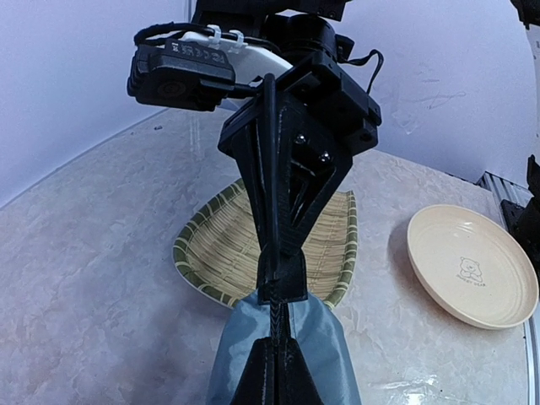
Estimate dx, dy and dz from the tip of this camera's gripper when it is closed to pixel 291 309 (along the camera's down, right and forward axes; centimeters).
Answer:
(0.3, 0.9, 5.0)

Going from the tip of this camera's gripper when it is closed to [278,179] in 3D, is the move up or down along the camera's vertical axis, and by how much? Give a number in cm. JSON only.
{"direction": "up", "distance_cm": 6.3}

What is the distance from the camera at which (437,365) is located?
217 mm

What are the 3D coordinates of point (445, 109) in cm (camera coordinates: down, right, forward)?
(-19.0, 35.4, 51.2)

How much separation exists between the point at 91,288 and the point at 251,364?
10.06 inches

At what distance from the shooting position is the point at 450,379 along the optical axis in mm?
204

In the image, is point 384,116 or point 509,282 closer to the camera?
point 509,282

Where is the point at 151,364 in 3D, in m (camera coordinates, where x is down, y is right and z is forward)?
(0.132, -0.098, 0.207)

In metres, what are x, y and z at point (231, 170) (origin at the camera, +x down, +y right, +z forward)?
(-0.048, -0.059, 0.442)

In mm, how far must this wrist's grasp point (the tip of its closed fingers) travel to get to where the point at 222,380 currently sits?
50

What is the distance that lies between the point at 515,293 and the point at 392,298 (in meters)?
0.182

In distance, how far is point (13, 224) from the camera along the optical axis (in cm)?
30.4

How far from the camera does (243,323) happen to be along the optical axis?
0.453 ft

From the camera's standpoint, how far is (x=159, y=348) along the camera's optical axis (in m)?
0.220

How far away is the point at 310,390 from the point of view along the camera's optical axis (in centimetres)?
6.3

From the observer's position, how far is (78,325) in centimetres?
22.1

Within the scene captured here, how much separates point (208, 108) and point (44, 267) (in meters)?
0.272

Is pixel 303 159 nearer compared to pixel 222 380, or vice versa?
pixel 222 380

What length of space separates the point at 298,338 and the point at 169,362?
0.136 m

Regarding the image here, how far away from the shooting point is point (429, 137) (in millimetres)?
560

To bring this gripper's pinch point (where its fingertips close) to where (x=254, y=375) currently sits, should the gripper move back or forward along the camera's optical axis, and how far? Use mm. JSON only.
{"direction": "back", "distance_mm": 25}

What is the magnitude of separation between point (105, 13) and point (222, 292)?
51.8cm

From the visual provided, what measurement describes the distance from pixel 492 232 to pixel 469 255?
6.7 centimetres

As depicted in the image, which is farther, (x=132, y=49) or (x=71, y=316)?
(x=132, y=49)

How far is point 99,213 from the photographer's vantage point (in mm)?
344

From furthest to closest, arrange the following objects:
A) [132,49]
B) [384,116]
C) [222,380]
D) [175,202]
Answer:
[384,116] > [132,49] > [175,202] > [222,380]

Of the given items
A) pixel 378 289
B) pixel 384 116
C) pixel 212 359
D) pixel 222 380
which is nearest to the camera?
pixel 222 380
